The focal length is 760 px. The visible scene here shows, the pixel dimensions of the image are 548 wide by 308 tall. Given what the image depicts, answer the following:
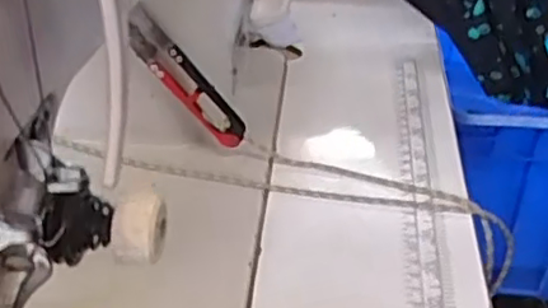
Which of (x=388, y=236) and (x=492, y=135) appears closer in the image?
(x=388, y=236)

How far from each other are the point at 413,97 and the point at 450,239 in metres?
0.147

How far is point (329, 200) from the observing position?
0.425 metres

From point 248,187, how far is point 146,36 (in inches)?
4.00

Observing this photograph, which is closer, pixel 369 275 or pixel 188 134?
pixel 369 275

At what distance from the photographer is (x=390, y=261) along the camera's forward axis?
1.266 feet

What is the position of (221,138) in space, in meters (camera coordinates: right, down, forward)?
(-0.031, -0.009, 0.449)

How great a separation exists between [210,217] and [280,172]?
5.7 cm

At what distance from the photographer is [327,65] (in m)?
0.556

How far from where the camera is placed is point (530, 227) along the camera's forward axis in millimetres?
687

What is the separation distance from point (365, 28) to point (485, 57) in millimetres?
123

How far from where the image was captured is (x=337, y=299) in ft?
1.191

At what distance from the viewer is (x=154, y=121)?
457 millimetres

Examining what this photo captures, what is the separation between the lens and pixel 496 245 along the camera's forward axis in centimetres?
42.6

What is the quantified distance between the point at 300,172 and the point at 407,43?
0.648 feet

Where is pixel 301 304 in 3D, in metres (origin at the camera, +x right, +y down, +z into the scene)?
(0.013, 0.071, 0.361)

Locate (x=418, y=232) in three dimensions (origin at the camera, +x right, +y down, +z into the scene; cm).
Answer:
(7.5, 4.1, 40.6)

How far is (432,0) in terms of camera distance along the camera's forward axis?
0.551 meters

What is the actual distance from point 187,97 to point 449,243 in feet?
0.543

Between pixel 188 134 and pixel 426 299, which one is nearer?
pixel 426 299

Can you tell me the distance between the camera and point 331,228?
1.337 feet

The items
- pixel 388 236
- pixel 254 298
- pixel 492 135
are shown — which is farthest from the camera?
pixel 492 135

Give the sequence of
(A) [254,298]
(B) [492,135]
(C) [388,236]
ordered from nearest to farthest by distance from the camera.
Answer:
(A) [254,298] → (C) [388,236] → (B) [492,135]
